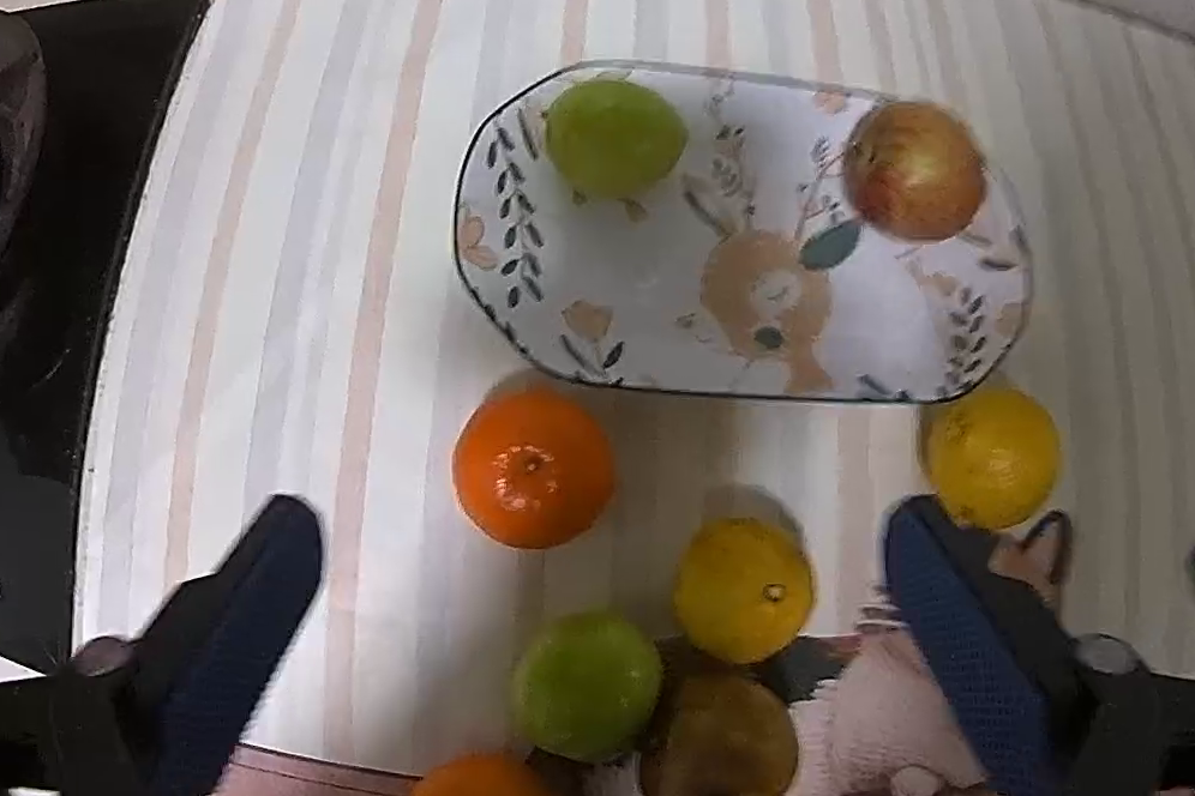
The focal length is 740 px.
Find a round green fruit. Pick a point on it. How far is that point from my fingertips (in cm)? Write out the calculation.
Where the fingertips would meet: pixel (599, 483), depth: about 13.1 cm
Round green fruit: pixel (613, 138), depth: about 30.5 cm
Forward = object depth - fingertip depth = 30.5 - 13.1 = 17.4 cm
Right of the fingertips: about 0.6 cm
Down from the fingertips: about -9.9 cm
Straight-line distance = sqrt(forward^2 + right^2 + down^2) = sqrt(17.4^2 + 0.6^2 + (-9.9)^2) = 20.0 cm
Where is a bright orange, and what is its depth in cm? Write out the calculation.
Location: (532, 468)
Opposite edges: (471, 414), (592, 525)
Size in pixels = sqrt((592 - 471)^2 + (525 - 414)^2) = 164 px
Actual size: about 6.3 cm
Distance = focal length * actual size / size in pixels = 740 * 6.3 / 164 = 28.4 cm
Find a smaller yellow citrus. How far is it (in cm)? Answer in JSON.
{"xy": [742, 590], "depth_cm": 24.9}
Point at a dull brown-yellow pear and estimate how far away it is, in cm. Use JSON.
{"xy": [721, 749], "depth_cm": 22.3}
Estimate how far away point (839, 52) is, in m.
0.39
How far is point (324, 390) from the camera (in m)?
0.32
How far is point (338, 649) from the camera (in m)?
0.28
